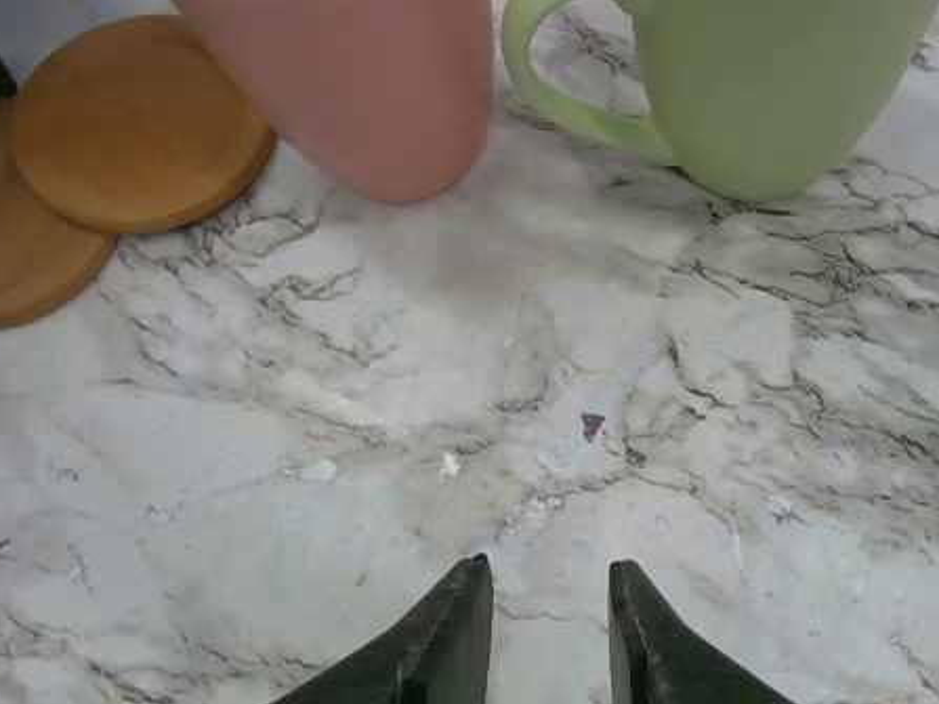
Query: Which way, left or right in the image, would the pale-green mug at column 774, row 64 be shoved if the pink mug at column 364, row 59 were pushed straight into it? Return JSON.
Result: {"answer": "right"}
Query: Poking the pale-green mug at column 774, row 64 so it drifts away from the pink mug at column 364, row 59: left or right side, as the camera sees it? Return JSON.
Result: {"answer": "left"}
